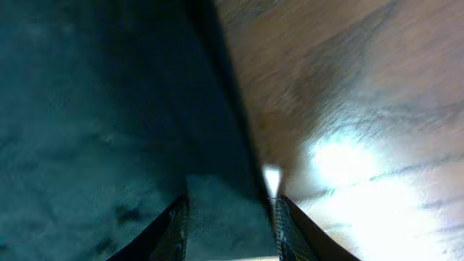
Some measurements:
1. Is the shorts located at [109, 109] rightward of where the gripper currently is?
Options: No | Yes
No
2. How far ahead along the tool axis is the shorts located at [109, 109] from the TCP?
0.9 centimetres
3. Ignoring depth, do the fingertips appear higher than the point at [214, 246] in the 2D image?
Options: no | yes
yes
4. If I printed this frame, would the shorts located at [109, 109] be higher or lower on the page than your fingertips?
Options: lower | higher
higher
